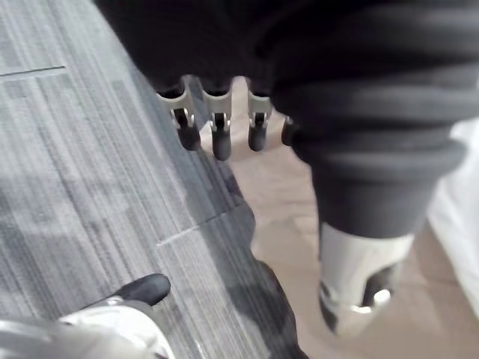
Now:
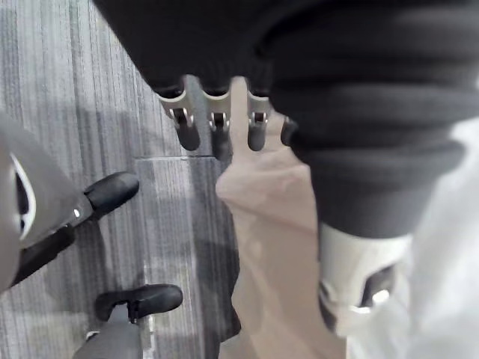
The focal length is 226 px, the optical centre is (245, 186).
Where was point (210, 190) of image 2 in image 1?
[229, 246]
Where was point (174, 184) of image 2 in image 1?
[195, 255]
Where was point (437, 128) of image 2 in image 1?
on the gripper
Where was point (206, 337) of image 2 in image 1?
out of view
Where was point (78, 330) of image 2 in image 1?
out of view
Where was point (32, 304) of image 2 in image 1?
out of view
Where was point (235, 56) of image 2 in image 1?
on the gripper
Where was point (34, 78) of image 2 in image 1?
out of view
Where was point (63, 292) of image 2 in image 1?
out of view
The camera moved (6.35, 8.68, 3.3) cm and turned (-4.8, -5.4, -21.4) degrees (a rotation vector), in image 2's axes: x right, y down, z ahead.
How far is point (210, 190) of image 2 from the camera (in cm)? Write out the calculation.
Same point in image 1: (229, 246)
Lens distortion: small
Corrected for the turn = (229, 246) rotated by (4.8, 5.4, 21.4) degrees = (233, 220)
Parallax in y = 220 - 190 = 30 px
Pixels from centre = 220 - 186 = 34 px
Depth = (focal length × move down - pixels from centre × move ahead) / parallax = (226 × 8.68 - 34 × 3.3) / 30 = (1961.68 - 112.2) / 30 = 1849.48 / 30 = 61.6 cm
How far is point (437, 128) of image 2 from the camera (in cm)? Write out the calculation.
Same point in image 1: it moves with the camera, so can't triangulate
Estimated depth ≈ 5.1 cm
